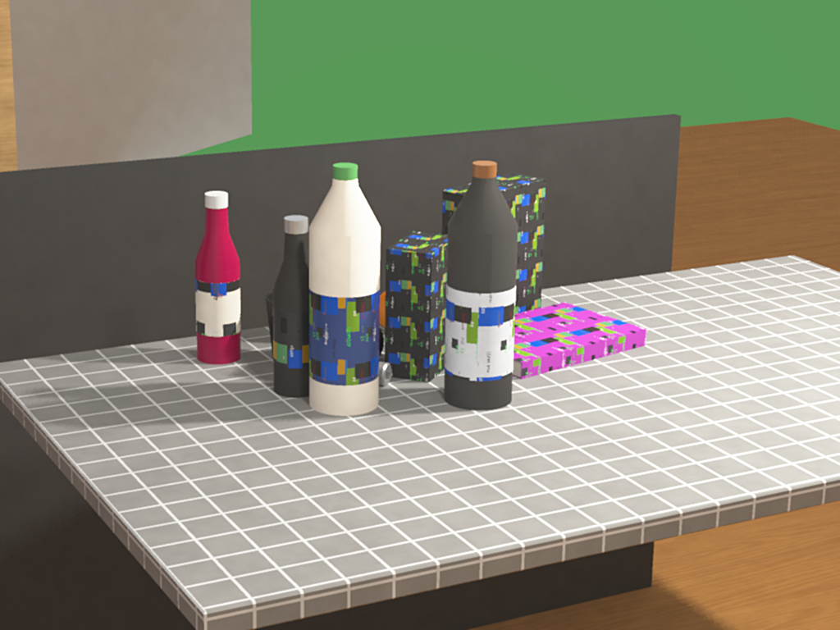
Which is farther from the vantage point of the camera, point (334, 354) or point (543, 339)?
point (543, 339)

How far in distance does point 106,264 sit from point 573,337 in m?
0.801

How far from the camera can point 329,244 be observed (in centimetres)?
212.6

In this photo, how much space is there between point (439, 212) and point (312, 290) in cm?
90.6

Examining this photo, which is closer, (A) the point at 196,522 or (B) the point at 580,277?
(A) the point at 196,522

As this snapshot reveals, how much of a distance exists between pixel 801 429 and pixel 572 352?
0.354 meters

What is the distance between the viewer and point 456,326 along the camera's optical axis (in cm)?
219.4

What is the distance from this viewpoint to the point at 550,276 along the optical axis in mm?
3189

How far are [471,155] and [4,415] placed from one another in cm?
91.0

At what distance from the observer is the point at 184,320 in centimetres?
286.8

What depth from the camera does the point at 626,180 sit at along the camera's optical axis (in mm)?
3210

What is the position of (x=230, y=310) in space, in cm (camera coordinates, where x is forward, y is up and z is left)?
(235.3, 0.6, 25.5)

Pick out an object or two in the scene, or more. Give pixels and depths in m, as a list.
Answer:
- bottle (481, 296): 2.169 m

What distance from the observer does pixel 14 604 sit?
286.2 cm

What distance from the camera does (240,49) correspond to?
7681 mm

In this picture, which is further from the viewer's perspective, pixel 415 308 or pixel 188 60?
pixel 188 60

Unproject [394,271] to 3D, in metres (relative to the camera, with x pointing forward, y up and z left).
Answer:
(2.286, 0.057, 0.034)

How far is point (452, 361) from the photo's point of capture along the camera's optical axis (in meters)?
2.212
